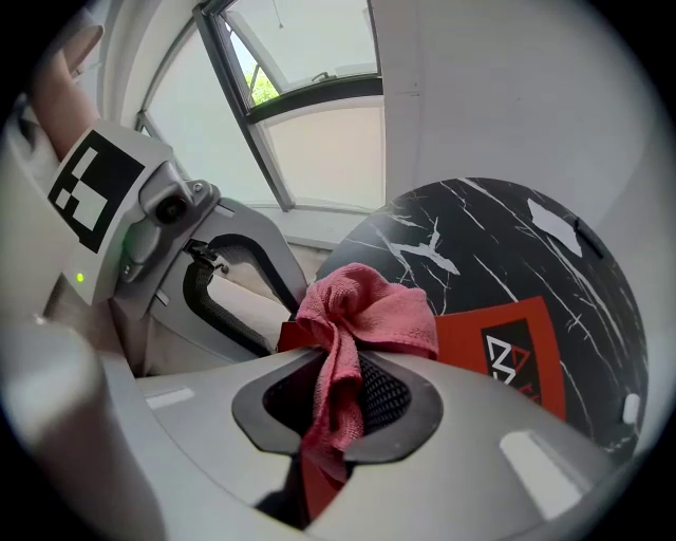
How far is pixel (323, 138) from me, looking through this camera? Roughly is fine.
32 in
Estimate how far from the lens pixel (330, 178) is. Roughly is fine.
41 in
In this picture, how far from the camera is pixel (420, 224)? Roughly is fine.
8 in
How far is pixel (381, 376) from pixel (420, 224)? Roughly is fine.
8 in
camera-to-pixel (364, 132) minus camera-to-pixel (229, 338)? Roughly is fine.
24 in
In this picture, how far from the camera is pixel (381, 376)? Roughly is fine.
3 in
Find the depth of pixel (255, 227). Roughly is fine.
4 in
